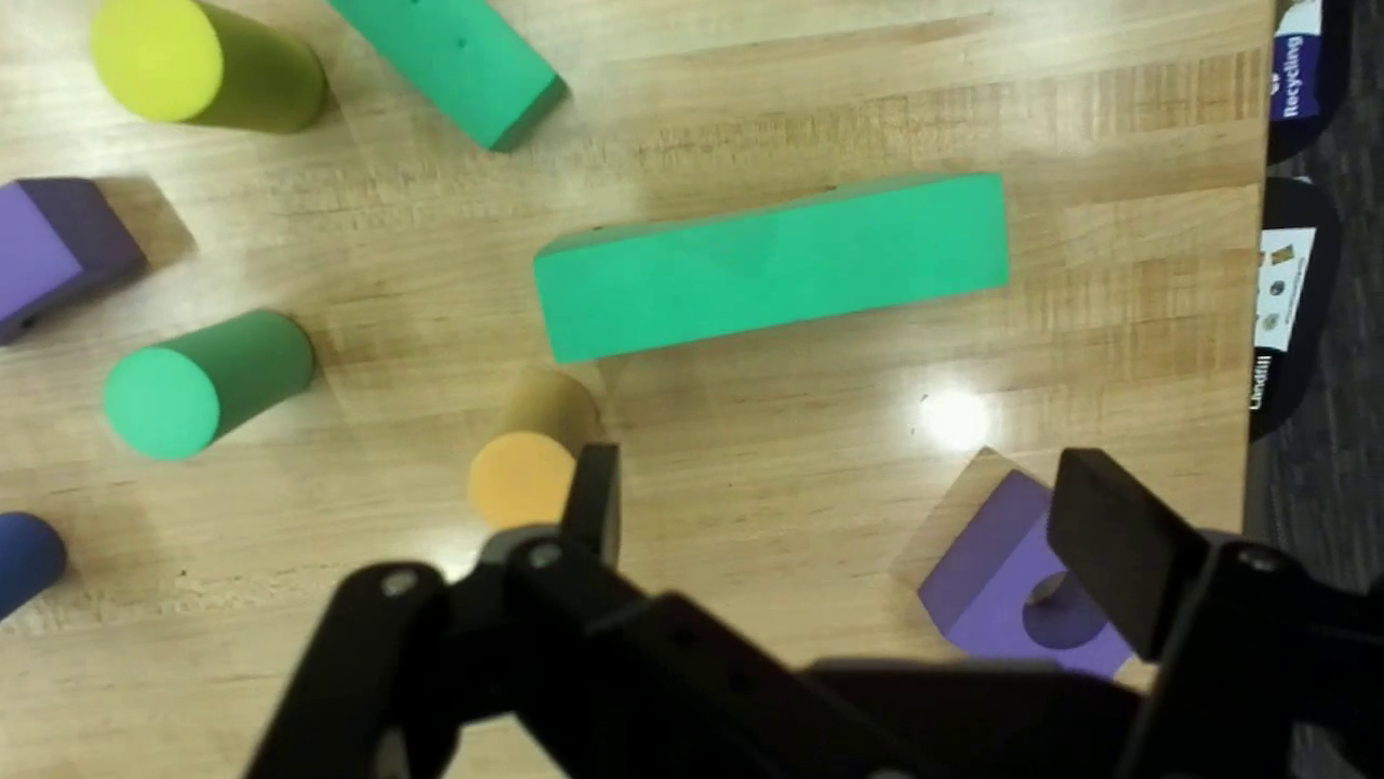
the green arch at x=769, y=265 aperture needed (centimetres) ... 3.7
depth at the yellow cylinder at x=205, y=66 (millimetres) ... 234
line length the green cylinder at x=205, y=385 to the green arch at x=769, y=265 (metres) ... 0.187
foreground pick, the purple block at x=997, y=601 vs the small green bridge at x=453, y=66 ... small green bridge
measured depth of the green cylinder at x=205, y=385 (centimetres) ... 25.8
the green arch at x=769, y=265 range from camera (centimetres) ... 25.3
